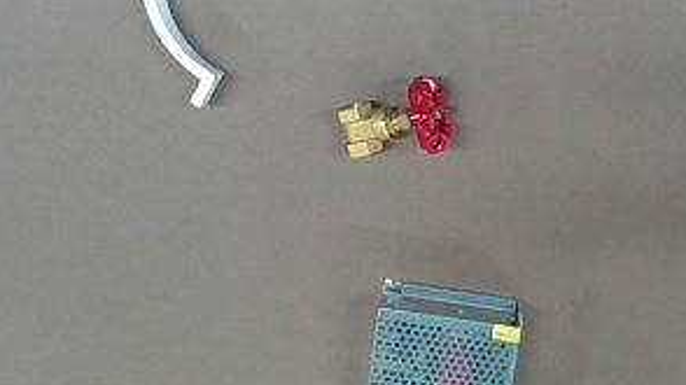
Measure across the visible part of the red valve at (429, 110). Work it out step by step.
Physical size ≈ 5.1 cm
Edge pixels: (426, 75), (434, 151)
Size in the image = sqrt((434 - 426)^2 + (151 - 75)^2) = 76 px
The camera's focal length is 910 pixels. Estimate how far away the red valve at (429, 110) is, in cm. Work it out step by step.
Distance from the camera = focal length * physical size / size in the image = 910 * 5.1 / 76 = 61.1 cm
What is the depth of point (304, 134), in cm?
63.6
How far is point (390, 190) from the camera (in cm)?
64.1
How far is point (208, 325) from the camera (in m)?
0.666
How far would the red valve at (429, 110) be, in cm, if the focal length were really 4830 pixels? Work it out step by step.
Distance from the camera = focal length * physical size / size in the image = 4830 * 5.1 / 76 = 324.1 cm
